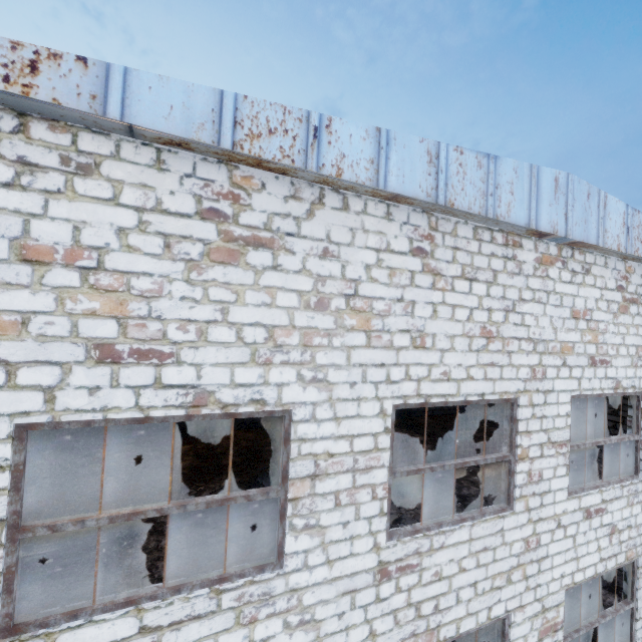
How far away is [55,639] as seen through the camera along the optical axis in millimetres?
3297

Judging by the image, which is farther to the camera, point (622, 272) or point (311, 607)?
point (622, 272)

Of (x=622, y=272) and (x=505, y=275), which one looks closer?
(x=505, y=275)

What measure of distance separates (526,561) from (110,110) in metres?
9.49

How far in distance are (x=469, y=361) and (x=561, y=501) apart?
3905 mm

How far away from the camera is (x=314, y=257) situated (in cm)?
444

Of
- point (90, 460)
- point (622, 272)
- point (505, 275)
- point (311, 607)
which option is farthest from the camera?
point (90, 460)

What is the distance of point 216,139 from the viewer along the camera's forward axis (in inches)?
143

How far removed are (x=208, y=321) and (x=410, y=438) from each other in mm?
11620

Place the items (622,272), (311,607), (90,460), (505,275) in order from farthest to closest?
(90,460) > (622,272) > (505,275) > (311,607)

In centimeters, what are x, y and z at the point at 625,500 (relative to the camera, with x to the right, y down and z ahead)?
(712, 419, 751)

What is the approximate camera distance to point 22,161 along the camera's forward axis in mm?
3203

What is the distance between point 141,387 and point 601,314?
9.02 metres

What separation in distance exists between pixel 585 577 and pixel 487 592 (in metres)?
3.02

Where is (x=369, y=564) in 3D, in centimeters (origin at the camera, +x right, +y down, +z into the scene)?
(72, 362, 477)

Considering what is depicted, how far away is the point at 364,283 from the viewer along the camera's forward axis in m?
4.75

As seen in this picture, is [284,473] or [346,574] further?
[346,574]

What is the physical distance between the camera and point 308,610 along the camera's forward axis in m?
4.39

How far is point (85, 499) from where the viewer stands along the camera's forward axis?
7.57 meters

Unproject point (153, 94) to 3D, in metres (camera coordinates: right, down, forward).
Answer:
(-1.77, -2.39, 3.40)

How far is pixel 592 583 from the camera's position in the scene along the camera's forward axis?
11547 mm

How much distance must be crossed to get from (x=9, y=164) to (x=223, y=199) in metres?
2.03

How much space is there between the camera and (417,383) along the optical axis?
5133 millimetres
